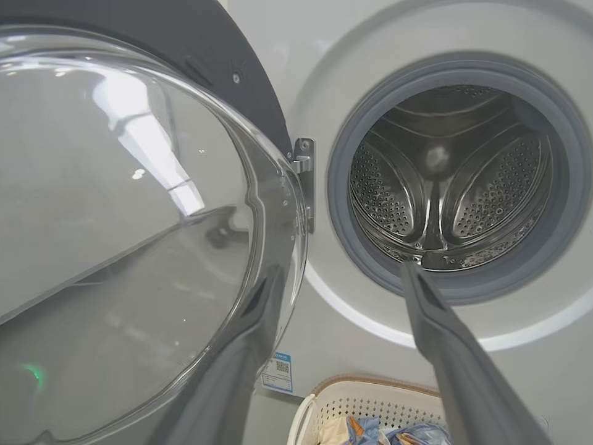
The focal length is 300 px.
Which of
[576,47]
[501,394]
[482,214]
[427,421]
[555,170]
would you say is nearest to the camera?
[501,394]

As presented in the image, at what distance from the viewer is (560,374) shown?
0.392 meters

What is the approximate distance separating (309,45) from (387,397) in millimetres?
540

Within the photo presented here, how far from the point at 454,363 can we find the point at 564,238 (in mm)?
401

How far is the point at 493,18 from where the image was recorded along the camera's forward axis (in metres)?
0.286

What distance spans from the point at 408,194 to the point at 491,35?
38.3cm

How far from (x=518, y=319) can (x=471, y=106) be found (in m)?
0.379

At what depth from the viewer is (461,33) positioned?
0.306 m

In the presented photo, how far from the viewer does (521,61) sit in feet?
0.958

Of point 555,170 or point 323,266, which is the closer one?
point 555,170

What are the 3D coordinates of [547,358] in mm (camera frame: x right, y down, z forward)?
(349, 191, 390)

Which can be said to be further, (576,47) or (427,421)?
(427,421)

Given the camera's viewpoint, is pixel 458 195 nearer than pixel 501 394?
No

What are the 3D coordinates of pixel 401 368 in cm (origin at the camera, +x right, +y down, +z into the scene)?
(17.0, 23.7, 48.7)

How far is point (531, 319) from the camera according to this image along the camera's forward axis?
39.3 cm

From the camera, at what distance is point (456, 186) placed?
634 mm

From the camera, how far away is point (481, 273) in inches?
16.12

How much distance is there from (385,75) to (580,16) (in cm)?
19.9

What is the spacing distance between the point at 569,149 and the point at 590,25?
0.408ft

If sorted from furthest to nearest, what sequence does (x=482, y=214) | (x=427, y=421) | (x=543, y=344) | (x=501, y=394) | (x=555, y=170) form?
(x=482, y=214)
(x=427, y=421)
(x=543, y=344)
(x=555, y=170)
(x=501, y=394)

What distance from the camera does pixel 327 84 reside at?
382 mm

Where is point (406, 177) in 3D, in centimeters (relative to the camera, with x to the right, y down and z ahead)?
(23.8, -9.8, 64.9)

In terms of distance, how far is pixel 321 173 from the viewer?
0.431 meters
